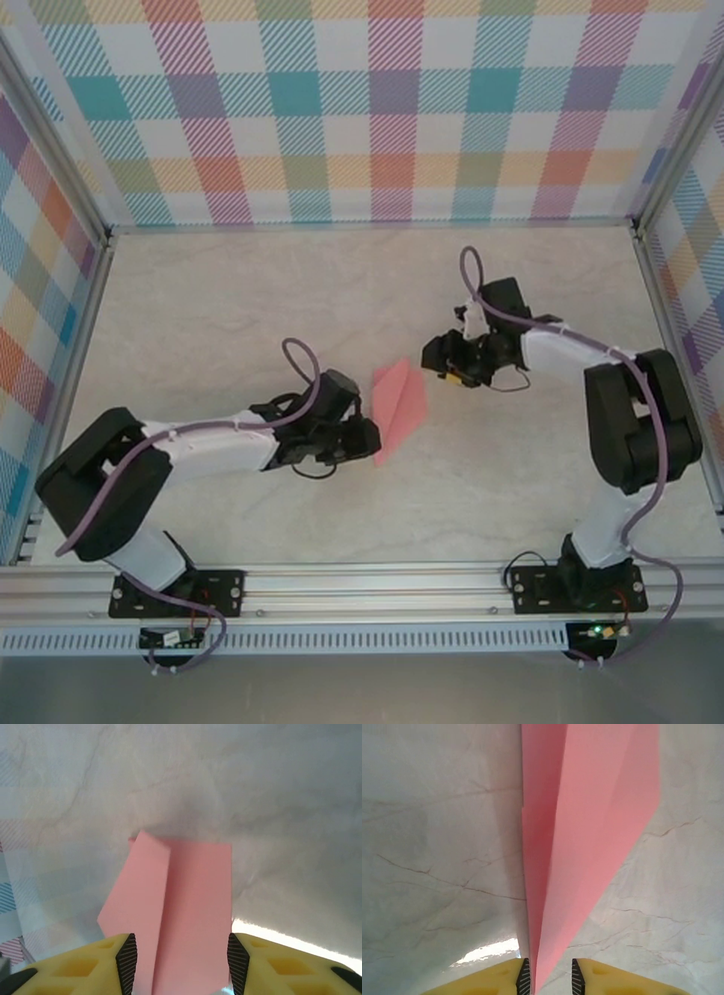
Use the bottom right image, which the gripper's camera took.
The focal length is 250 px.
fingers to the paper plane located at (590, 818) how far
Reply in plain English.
0.079 meters away.

